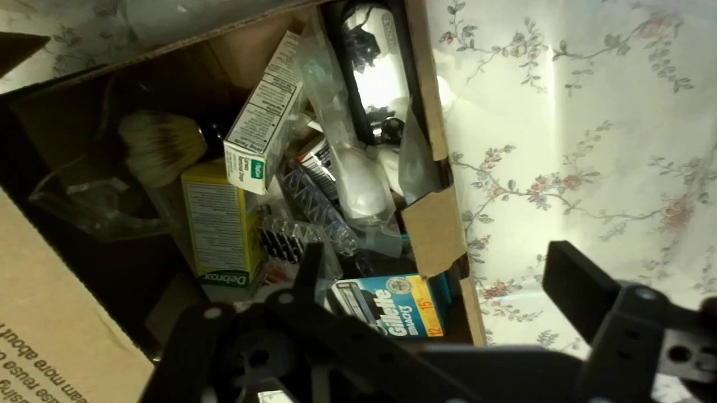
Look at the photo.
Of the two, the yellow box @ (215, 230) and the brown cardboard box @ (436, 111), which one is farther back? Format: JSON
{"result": "yellow box"}
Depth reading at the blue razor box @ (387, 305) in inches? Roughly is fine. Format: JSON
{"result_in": 14}
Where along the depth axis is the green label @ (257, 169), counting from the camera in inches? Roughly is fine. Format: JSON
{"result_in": 10}
